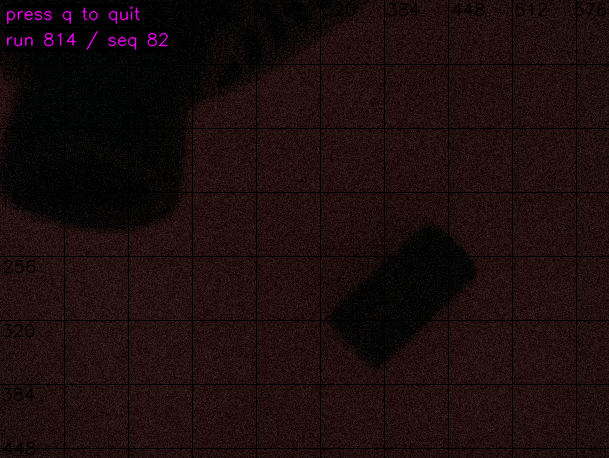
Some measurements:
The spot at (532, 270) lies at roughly 22 centimeters from the camera.
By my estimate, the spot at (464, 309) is 22 centimeters from the camera.
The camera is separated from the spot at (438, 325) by 22 centimeters.
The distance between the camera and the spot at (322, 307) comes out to 23 centimeters.
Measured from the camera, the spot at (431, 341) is 22 centimeters away.
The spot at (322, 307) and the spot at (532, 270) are 11 centimeters apart.
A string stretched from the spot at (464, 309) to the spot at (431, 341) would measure 2 centimeters.
